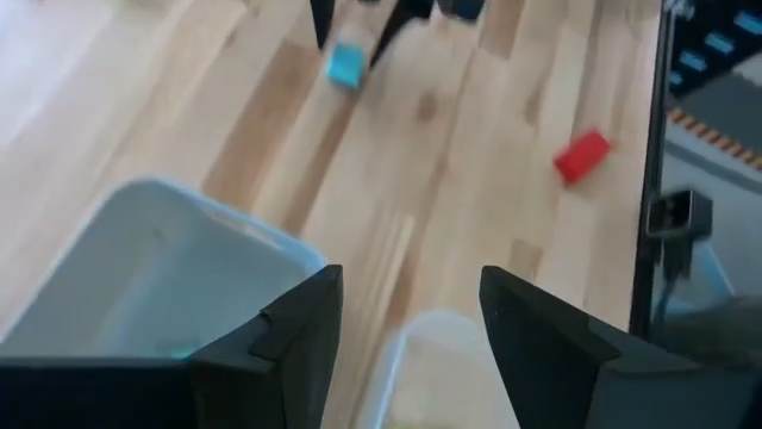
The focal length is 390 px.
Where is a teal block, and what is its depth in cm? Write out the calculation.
Position in the image: (345, 67)
Endpoints: (340, 84), (353, 46)
Span in the image = √((353 - 340)² + (84 - 46)²) = 40 px
Actual span ≈ 3.8 cm
Depth = focal length · actual span / span in the image = 390 · 3.8 / 40 = 37.0 cm
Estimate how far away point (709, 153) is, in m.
1.442
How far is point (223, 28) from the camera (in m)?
0.342
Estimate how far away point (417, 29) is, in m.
0.393
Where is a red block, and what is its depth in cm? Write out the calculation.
Position in the image: (586, 153)
Endpoints: (570, 145), (592, 169)
Span in the image = √((592 - 570)² + (169 - 145)²) = 33 px
Actual span ≈ 3.1 cm
Depth = focal length · actual span / span in the image = 390 · 3.1 / 33 = 36.6 cm
